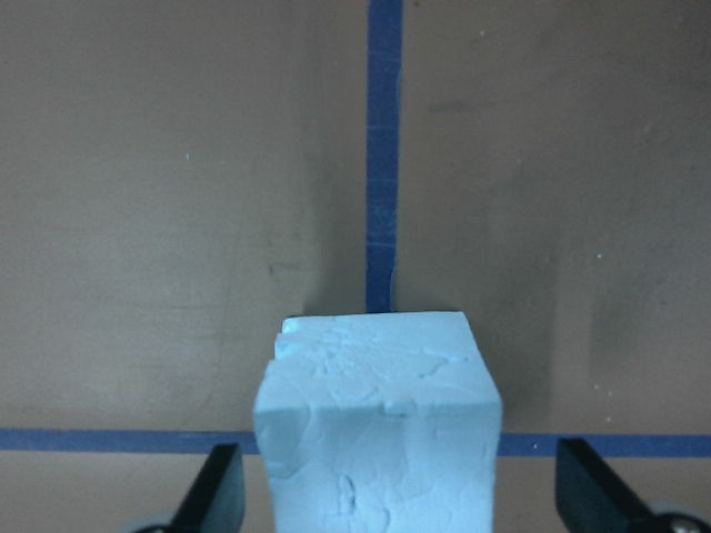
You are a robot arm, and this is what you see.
**Distance between the spot at (313, 411) and the spot at (204, 339) please
Use centimetres. Roughly is fine. Answer in a sentence.**
The spot at (204, 339) lies at a distance from the spot at (313, 411) of about 7 cm.

**Distance between the spot at (168, 93) and the spot at (293, 308) please
Use centimetres. Roughly is fine. Answer in a sentence.**
The spot at (293, 308) lies at a distance from the spot at (168, 93) of about 8 cm.

**Distance between the spot at (372, 24) and the spot at (547, 318) please
Use centimetres. Roughly is fine. Answer in a sentence.**
The spot at (547, 318) lies at a distance from the spot at (372, 24) of about 11 cm.

